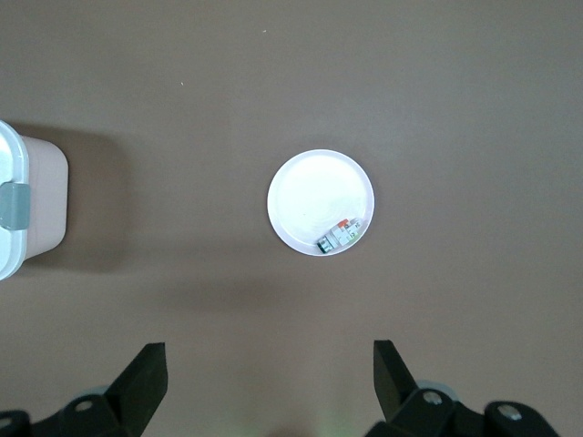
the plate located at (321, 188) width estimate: 18 cm
